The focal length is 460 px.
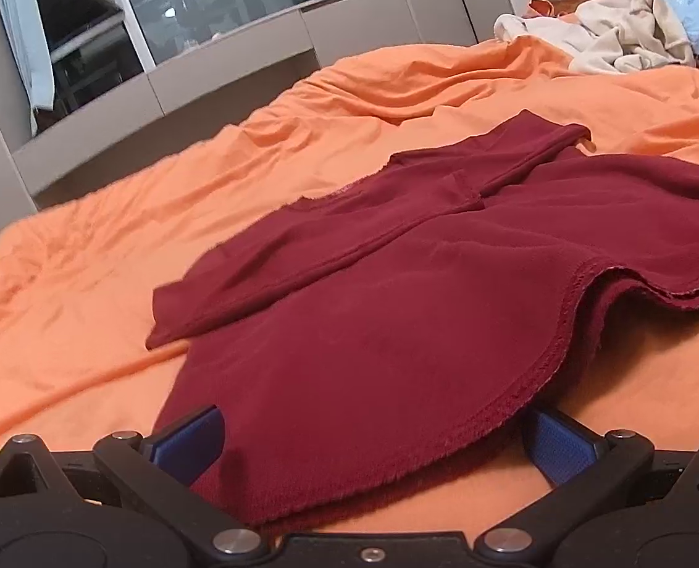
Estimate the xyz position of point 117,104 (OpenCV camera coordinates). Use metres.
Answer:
(-0.949, -0.733, 1.610)

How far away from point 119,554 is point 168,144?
2.06 metres

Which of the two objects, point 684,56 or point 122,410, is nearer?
point 122,410

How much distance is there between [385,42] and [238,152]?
1203 mm

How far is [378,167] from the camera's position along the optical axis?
0.64 m

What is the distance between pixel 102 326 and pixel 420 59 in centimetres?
81.8

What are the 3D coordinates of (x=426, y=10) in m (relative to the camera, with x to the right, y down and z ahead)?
(0.331, -1.232, 1.798)

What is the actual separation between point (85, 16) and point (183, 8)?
23.21 inches

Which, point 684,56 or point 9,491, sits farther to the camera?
point 684,56

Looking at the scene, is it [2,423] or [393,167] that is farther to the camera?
[393,167]

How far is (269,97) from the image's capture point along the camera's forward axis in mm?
1894

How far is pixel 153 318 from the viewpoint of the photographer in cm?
49.8

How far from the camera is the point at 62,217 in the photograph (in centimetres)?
115.1

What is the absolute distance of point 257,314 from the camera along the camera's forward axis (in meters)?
0.35

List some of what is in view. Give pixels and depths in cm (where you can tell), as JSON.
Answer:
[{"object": "maroon shirt", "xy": [430, 291]}, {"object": "orange bed", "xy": [58, 291], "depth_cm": 79.9}]

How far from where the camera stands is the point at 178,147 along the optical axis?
187.5 centimetres

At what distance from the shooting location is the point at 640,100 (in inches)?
18.85

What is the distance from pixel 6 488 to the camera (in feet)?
0.23
